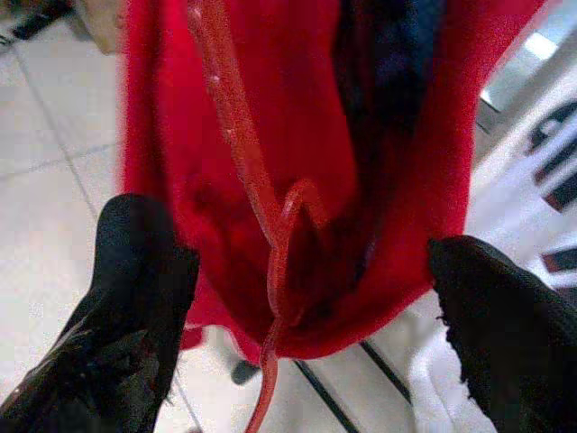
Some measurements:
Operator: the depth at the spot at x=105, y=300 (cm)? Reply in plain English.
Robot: 6.4 cm.
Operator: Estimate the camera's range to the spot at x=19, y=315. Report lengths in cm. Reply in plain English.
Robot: 76.0 cm.
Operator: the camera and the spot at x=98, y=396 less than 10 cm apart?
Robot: yes
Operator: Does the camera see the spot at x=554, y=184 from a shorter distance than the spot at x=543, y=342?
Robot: no
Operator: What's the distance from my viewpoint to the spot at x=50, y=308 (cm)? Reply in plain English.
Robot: I'd say 77.3 cm.
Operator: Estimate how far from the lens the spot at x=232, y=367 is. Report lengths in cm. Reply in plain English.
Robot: Somewhere near 76.2 cm.
